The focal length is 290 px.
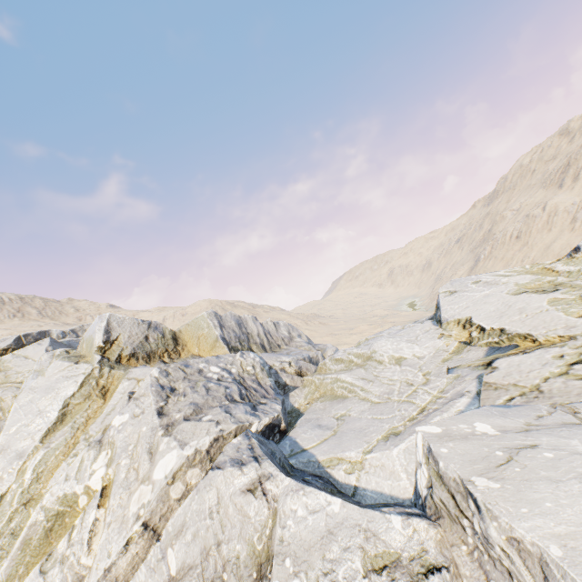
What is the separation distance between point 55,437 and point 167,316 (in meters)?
66.0

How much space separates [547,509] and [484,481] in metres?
0.65

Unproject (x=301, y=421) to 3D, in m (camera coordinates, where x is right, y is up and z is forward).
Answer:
(0.42, -5.22, 11.63)

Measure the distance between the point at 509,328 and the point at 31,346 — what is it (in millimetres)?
31462

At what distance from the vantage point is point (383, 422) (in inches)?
339

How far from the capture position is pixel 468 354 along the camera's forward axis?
390 inches

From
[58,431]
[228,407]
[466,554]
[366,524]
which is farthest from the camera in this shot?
[58,431]

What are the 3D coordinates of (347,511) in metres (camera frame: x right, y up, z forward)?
(0.96, -3.73, 4.93)

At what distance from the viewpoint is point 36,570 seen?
6887mm

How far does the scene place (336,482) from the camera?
7.54m

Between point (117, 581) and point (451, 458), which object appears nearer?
point (451, 458)

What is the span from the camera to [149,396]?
9.84m

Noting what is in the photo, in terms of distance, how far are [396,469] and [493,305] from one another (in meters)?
7.26

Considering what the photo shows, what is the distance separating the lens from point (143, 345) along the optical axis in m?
18.7

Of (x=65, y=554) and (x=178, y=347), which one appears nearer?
(x=65, y=554)

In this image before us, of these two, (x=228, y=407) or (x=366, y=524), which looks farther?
(x=228, y=407)

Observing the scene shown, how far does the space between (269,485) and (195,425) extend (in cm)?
355

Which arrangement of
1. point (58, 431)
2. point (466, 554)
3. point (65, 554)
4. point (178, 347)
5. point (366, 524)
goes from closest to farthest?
point (466, 554)
point (366, 524)
point (65, 554)
point (58, 431)
point (178, 347)

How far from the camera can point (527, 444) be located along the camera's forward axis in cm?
436

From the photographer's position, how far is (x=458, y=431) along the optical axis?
5.00 metres

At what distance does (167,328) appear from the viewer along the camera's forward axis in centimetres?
2077

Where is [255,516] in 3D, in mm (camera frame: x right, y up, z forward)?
(-680, -4280, 5512)

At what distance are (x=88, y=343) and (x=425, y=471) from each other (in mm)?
19980
